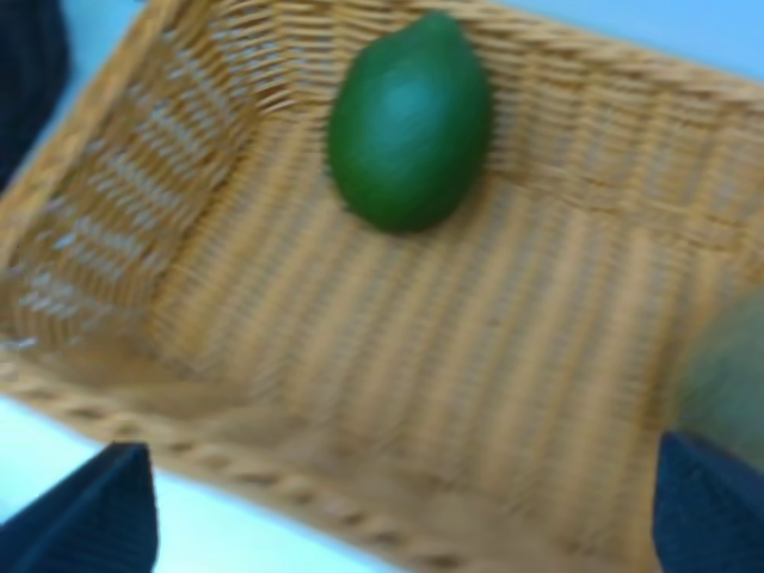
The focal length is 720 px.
how far the orange-tan basket located at <447, 394> from gripper fingers
13.9 cm
